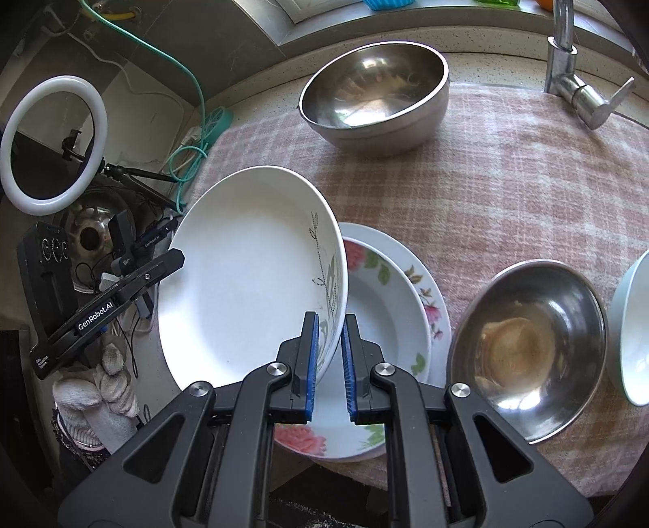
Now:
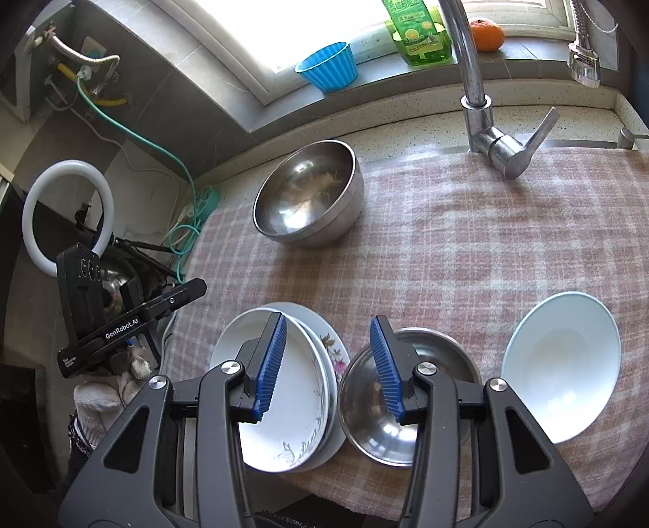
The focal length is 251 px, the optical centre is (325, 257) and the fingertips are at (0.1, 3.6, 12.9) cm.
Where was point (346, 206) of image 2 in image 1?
[431, 111]
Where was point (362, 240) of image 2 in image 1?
[441, 155]
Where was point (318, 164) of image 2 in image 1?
[389, 64]
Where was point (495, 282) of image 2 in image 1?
[588, 227]
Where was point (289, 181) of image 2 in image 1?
[350, 77]
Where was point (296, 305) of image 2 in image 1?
[357, 225]
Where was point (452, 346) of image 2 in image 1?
[579, 282]
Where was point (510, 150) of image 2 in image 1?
[595, 100]
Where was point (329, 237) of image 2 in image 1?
[401, 145]
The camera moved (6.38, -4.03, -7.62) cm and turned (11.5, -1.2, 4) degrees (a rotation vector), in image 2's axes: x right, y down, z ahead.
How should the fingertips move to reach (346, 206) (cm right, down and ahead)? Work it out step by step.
Match in image 1: (431, 111)
Lens distortion: too large to triangulate
Depth by eye ~ 24.8 cm
Right of the camera = (x - centre x) * depth / focal length = (346 - 325) * 24.8 / 251 = 2.1 cm
Down from the camera = (y - centre y) * depth / focal length = (206 - 257) * 24.8 / 251 = -5.0 cm
Offset = (right, down, depth) - fingertips = (2.1, -5.0, 24.8) - (0.1, 3.6, 12.9) = (2.0, -8.6, 11.9) cm
Between the fingers? no
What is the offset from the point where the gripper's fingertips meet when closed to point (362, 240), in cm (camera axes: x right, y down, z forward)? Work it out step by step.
Match in image 1: (441, 155)
Lens distortion: too large to triangulate
Depth by eye ~ 29.0 cm
Right of the camera = (x - centre x) * depth / focal length = (362 - 325) * 29.0 / 251 = 4.3 cm
Down from the camera = (y - centre y) * depth / focal length = (240 - 257) * 29.0 / 251 = -2.0 cm
Offset = (right, down, depth) - fingertips = (4.3, -2.0, 29.0) - (0.1, 3.6, 12.9) = (4.2, -5.6, 16.1) cm
Between the fingers? no
